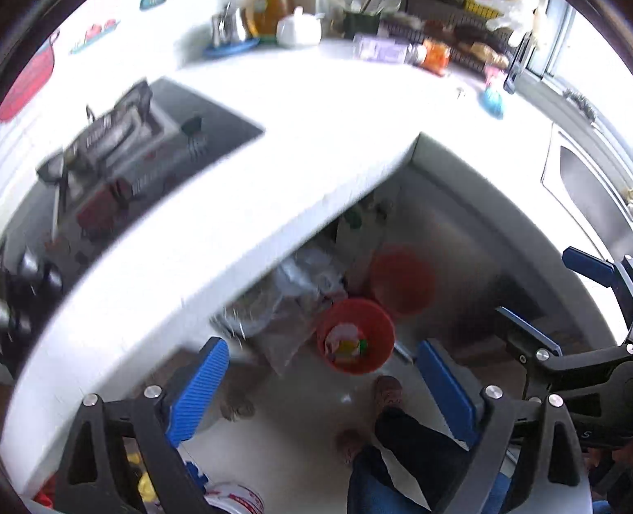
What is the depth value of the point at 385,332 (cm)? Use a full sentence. Seen from the camera, the point at 385,332 lies at a depth of 69.5cm.
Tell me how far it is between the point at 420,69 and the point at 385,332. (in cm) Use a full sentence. The estimated distance from the point at 385,332 to the point at 420,69 is 67.5cm.
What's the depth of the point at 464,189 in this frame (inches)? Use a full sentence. From the viewpoint of this photo, the point at 464,189 is 9.4in away.
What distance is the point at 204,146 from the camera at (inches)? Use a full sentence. Looking through the camera, the point at 204,146 is about 8.4in away.
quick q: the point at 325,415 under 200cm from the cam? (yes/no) Yes.
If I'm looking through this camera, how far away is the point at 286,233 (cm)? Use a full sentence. The camera is separated from the point at 286,233 by 18.8cm.
